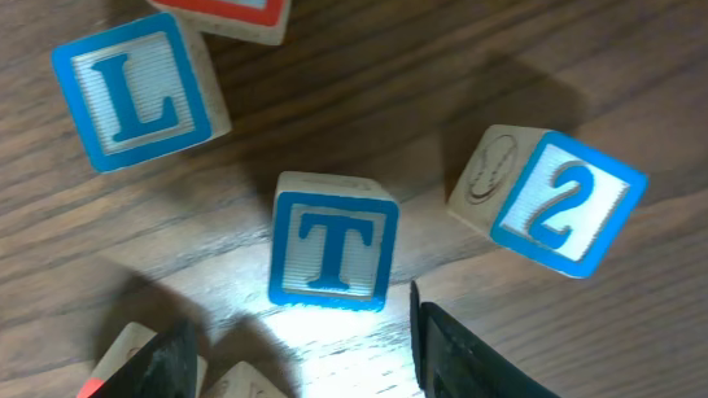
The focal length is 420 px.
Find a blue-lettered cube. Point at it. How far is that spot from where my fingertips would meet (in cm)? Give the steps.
Where the fingertips would meet: at (293, 348), depth: about 9.5 cm
Blue-lettered cube: at (135, 71), depth: about 9.6 cm
Forward = object depth - fingertip depth = 9.6 - 9.5 = 0.1 cm
Right of the fingertips: about -3.6 cm
Down from the fingertips: about -6.3 cm
Straight-line distance = sqrt(forward^2 + right^2 + down^2) = sqrt(0.1^2 + (-3.6)^2 + (-6.3)^2) = 7.3 cm
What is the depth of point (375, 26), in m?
0.123
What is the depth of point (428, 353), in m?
0.089
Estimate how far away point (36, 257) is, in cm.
13.5
